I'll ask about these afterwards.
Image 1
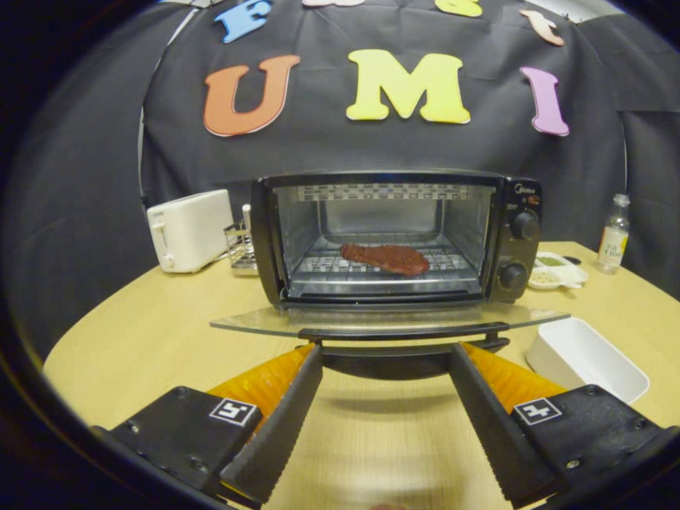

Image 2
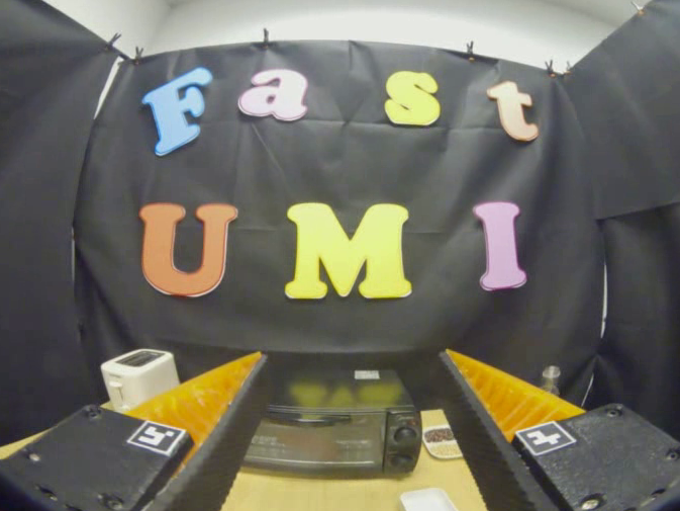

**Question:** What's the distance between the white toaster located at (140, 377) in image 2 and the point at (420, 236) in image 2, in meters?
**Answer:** 0.84 m

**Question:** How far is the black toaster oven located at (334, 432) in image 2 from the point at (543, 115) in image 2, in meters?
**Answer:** 1.32 m

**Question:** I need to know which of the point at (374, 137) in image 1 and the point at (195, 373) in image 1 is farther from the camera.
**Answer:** the point at (374, 137) in image 1

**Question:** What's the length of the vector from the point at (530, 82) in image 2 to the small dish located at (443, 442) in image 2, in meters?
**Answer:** 1.43 m

